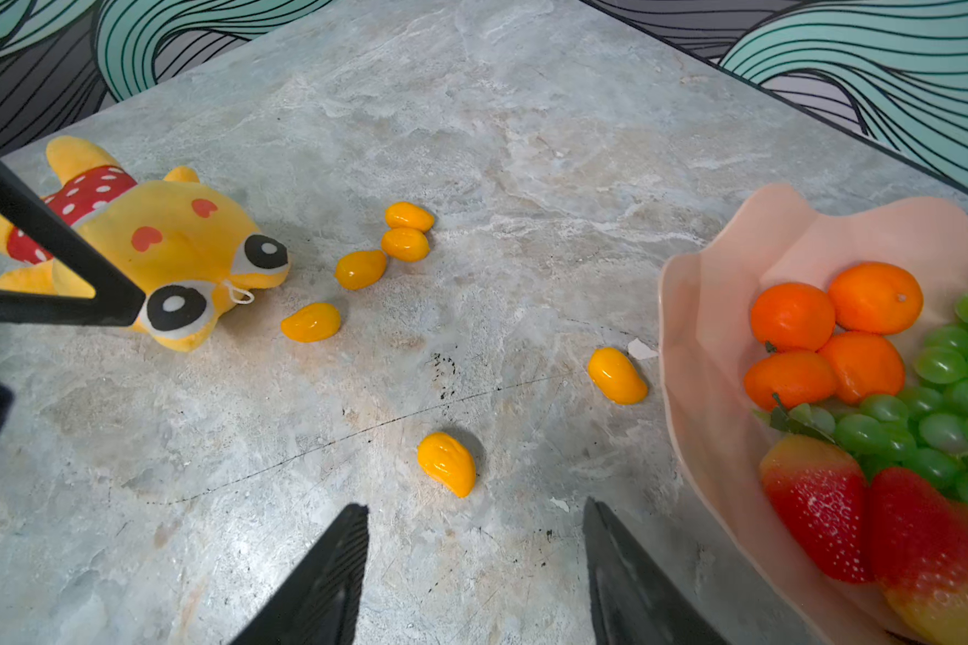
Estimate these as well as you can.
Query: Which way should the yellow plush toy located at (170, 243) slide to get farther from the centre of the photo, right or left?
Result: left
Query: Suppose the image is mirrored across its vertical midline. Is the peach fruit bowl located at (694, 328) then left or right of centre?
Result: left
